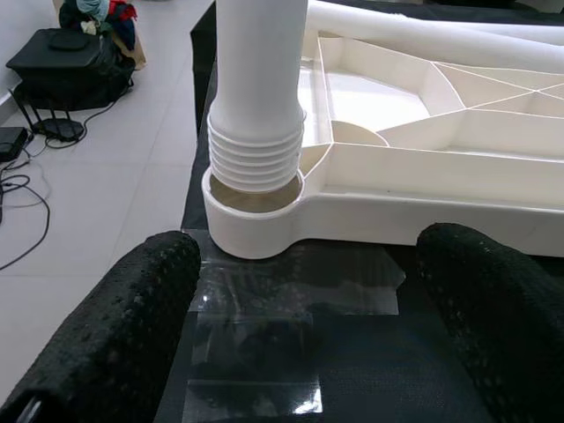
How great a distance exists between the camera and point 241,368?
6.06 inches

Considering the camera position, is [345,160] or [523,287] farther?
[345,160]

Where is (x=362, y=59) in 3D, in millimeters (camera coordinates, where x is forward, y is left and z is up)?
(397, -87, 168)

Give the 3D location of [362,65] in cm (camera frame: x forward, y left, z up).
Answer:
(40.0, -8.7, 16.2)

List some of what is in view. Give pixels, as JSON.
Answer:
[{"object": "clear plastic bag", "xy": [263, 326]}]

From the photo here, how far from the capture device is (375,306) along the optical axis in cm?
18.0

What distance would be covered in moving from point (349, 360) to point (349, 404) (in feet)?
0.061

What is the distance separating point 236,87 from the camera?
14.8 centimetres

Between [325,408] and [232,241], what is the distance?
90 millimetres

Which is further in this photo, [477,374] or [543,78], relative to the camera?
[543,78]

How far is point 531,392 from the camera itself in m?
0.062

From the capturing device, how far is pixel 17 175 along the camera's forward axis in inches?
47.98

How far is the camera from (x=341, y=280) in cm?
19.0

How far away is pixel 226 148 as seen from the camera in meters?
0.168

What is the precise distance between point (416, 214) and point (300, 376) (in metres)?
0.101

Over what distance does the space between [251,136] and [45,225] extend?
1156 mm

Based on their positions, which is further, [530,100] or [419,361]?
[530,100]

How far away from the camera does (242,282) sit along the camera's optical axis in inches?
7.45
